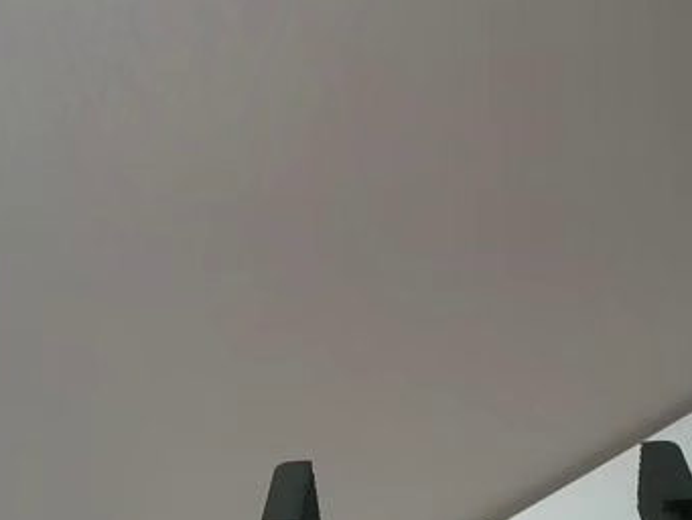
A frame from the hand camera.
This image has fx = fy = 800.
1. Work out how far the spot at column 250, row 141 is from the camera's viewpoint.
36.1 centimetres
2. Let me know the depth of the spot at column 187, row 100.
35.0 centimetres
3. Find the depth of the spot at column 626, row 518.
37.0 centimetres
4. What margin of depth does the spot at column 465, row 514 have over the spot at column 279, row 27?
9.2 centimetres
